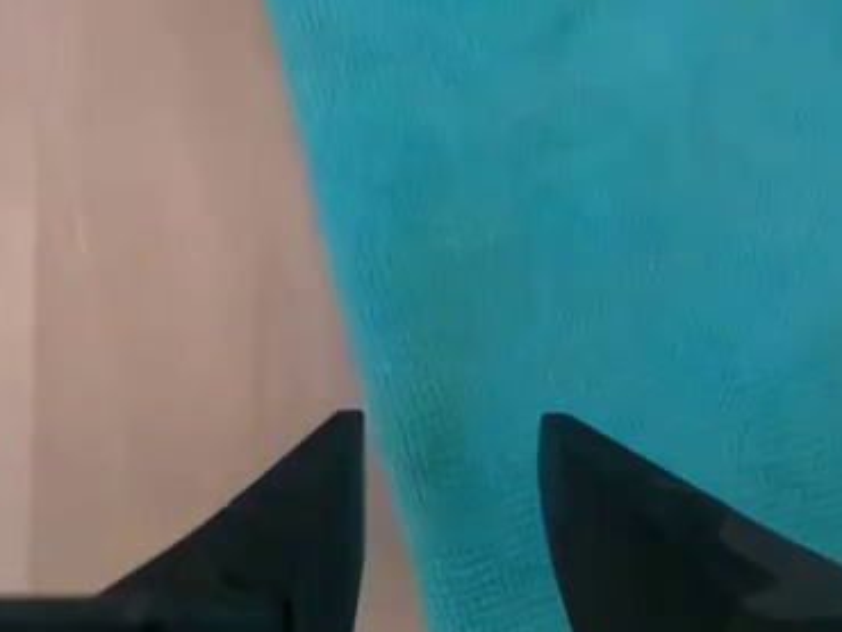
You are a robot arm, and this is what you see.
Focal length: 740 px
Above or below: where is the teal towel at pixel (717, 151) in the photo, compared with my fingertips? Above.
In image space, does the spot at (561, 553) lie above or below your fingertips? Below.
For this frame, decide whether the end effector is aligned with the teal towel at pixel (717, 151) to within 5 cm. Nope.
